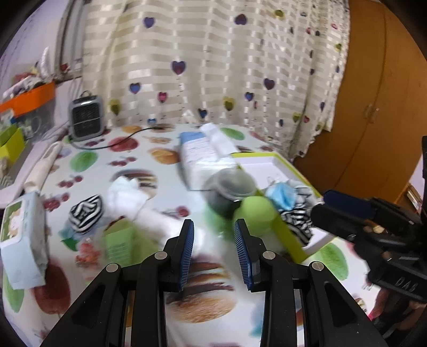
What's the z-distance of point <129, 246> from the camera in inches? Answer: 7
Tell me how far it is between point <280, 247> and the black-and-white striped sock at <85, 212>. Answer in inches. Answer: 13
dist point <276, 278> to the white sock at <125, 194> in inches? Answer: 9
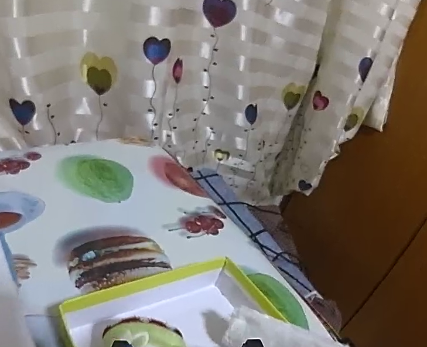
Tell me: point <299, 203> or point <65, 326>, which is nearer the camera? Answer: point <65, 326>
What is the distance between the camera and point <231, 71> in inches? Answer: 28
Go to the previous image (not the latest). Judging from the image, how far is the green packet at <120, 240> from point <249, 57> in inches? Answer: 30
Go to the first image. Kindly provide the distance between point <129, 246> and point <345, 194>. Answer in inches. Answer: 9
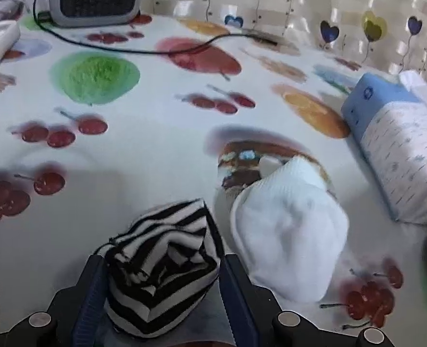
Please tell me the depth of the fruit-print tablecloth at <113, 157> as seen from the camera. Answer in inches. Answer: 7
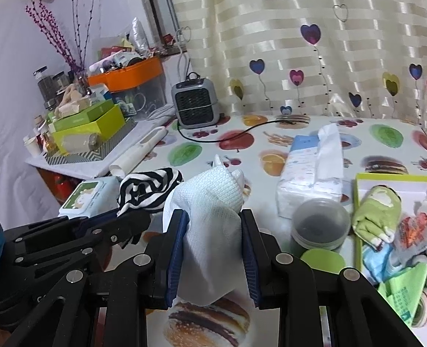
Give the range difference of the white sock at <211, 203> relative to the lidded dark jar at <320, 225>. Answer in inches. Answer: -4
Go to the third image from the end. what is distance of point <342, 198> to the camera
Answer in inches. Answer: 39
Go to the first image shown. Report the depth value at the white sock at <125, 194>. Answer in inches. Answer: 9
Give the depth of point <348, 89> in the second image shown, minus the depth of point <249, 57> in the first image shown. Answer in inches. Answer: 11
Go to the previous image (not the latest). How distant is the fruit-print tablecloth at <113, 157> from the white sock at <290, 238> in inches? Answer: 5
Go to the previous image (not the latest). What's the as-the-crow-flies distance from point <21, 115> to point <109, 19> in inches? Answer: 8
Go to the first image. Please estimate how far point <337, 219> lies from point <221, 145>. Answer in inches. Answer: 10
